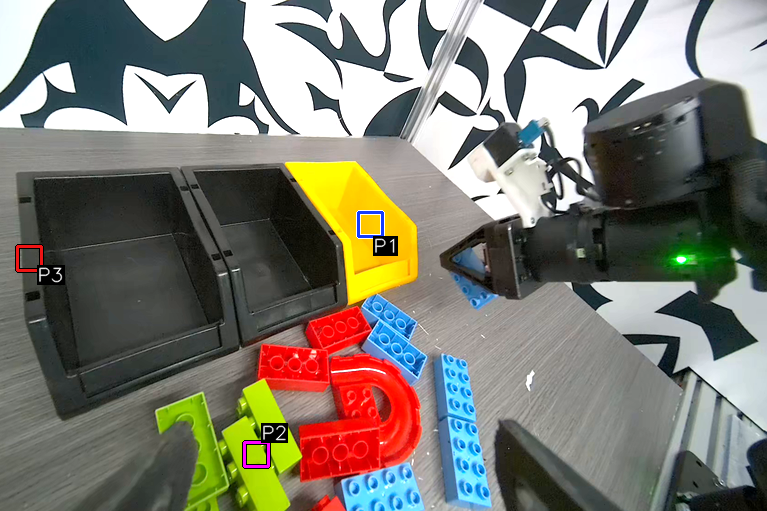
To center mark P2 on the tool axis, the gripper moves 58 mm to the left and 126 mm down.
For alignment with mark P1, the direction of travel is right.
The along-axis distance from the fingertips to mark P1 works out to 357 mm.
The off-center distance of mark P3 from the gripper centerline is 211 mm to the left.
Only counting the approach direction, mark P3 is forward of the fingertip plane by 131 mm.
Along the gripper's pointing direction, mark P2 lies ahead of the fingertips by 80 mm.
